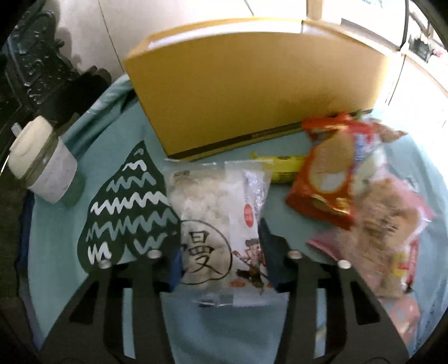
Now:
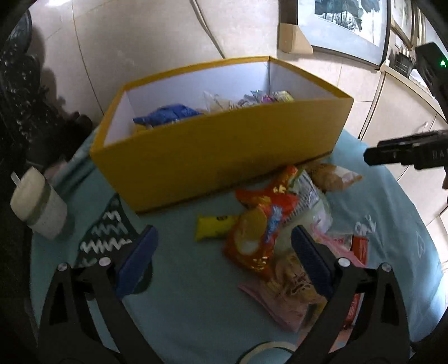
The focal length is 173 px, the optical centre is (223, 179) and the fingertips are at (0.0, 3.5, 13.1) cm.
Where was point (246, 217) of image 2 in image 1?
[324, 146]
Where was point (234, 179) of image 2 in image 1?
[285, 120]
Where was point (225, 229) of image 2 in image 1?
[290, 169]
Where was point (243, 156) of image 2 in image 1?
[304, 89]
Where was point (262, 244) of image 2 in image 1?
[349, 177]
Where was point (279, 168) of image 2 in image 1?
[331, 115]
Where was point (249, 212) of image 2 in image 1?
[326, 141]
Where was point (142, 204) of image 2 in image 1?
[179, 143]
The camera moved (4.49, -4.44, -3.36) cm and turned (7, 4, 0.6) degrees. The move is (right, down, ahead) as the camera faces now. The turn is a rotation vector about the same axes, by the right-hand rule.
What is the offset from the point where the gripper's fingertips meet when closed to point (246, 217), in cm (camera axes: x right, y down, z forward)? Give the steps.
Match in image 1: (324, 146)
Lens distortion: too large to triangulate
Depth by eye ≈ 14.8 cm
Right of the camera ≈ 2.1 cm
Down from the camera ≈ 3.4 cm
From the fingertips = (right, down, depth) − fingertips = (2.1, 3.4, 14.8) − (0.0, 3.5, 13.1) = (2.1, -0.1, 1.7) cm
Would closing now pinch that exact spot? no
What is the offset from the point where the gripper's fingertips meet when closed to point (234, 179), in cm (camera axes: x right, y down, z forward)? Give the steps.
Match in image 1: (285, 120)
Lens distortion: too large to triangulate
Depth by eye ≈ 20.8 cm
Right of the camera = (x − centre x) × depth / focal length = (234 − 223) × 20.8 / 173 = 1.3 cm
Down from the camera = (y − centre y) × depth / focal length = (179 − 179) × 20.8 / 173 = 0.0 cm
From the fingertips = (right, down, depth) − fingertips = (1.3, 0.0, 20.8) − (0.0, 3.5, 13.1) = (1.3, -3.5, 7.7) cm
Would closing now pinch that exact spot? no
